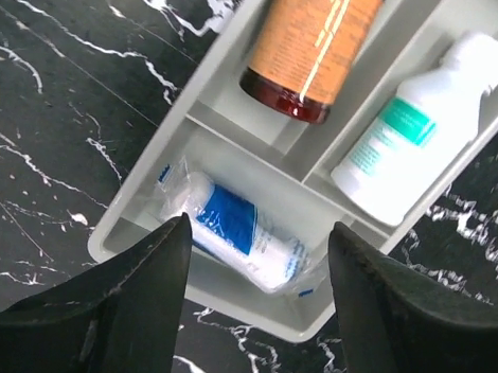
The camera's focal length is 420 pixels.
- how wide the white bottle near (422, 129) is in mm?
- 41 millimeters.
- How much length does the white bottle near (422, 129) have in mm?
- 99 millimeters.
